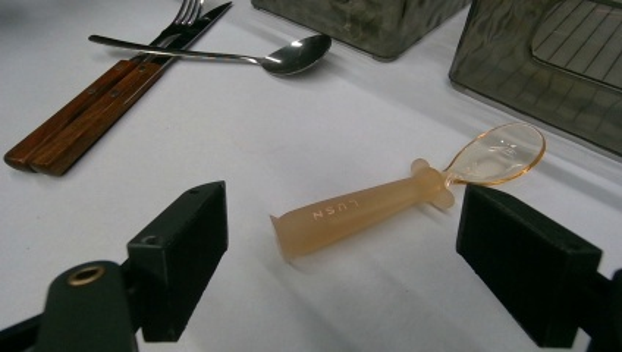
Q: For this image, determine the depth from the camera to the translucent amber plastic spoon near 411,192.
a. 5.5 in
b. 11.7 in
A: a.
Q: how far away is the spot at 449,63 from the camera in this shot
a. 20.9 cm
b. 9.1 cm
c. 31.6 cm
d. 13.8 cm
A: a.
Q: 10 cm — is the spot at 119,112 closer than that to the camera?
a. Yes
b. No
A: b.
